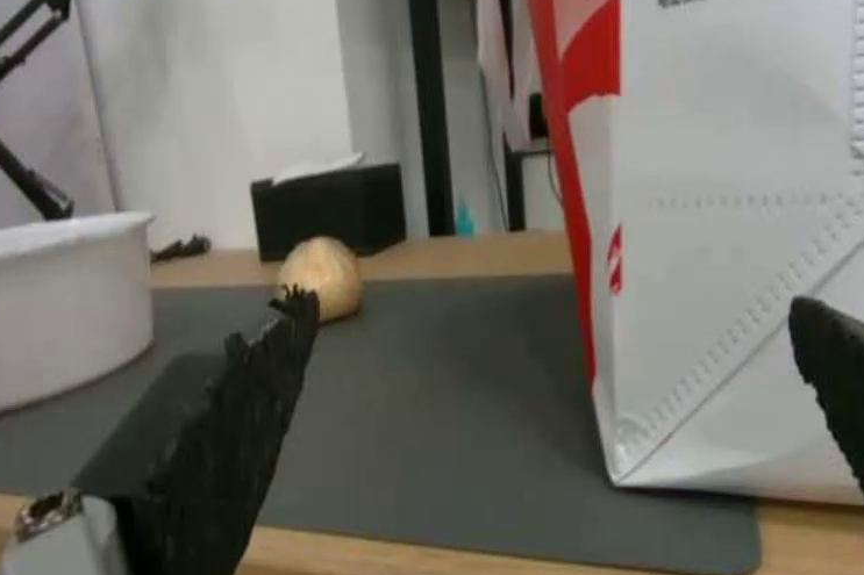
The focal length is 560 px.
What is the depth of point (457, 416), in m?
0.37
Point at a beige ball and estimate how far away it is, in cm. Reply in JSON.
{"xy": [320, 265], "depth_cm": 53.1}
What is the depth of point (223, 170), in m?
1.02
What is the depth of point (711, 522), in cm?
25.8
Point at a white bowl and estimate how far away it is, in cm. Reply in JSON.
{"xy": [49, 296], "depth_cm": 41.5}
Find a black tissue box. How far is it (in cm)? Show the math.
Pixel: (355, 203)
Edges: (256, 224), (403, 205)
Size in the image = √((403 - 256)² + (224 - 205)²) = 148 px
Real size ≈ 22.3 cm
Distance = focal length × real size / size in the image = 560 × 22.3 / 148 = 84.4 cm
